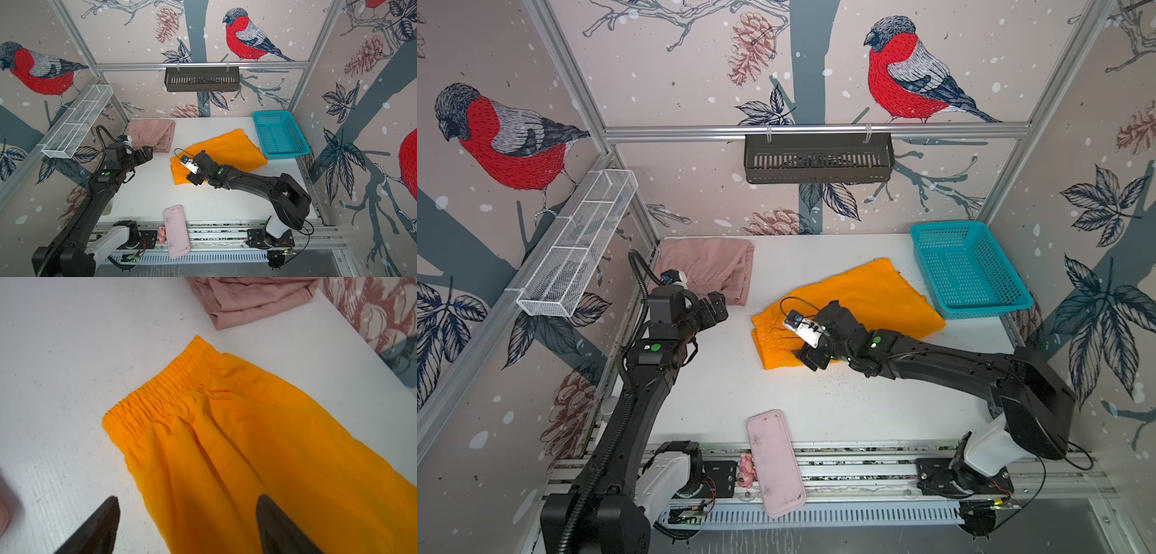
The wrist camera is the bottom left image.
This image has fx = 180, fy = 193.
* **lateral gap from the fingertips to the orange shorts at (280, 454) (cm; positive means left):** -11.9
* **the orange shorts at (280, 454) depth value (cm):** 22.9
